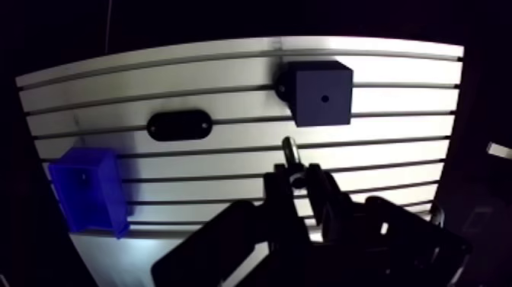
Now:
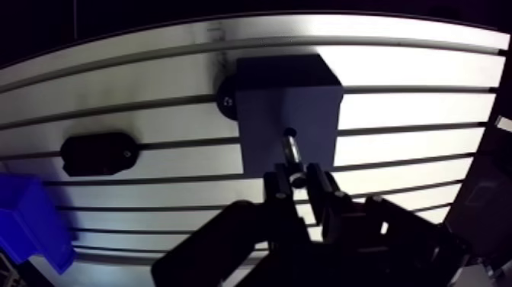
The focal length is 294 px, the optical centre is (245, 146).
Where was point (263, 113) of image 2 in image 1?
[310, 86]
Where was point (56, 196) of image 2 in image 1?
[125, 169]
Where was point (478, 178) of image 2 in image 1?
[474, 205]
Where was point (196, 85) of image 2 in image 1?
[261, 77]
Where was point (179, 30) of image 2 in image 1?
[253, 40]
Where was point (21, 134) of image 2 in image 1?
[109, 110]
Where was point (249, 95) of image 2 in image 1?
[303, 74]
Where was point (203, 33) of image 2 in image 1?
[269, 44]
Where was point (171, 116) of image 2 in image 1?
[240, 99]
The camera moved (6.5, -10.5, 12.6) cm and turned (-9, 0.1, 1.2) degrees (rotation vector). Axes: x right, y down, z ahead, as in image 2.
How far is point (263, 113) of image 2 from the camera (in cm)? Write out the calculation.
In image 1: (310, 86)
Lens distortion: small
Corrected for the turn = (310, 86) rotated by (9, -0.1, -1.2) degrees = (311, 34)
Disparity in y = 34 − 113 = -79 px
Pixels from centre = 34 − 146 = -112 px
Depth = (focal length × move down − pixels from centre × move ahead) ÷ disparity = (294 × (-10.5) − (-112) × 12.6) ÷ (-79) = (-3087 − (-1411.2)) ÷ (-79) = -1675.8 ÷ (-79) = 21.2 cm
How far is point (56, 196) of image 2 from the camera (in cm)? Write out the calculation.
In image 1: (125, 169)
Lens distortion: too large to triangulate
Depth by eye ≈ 35.9 cm
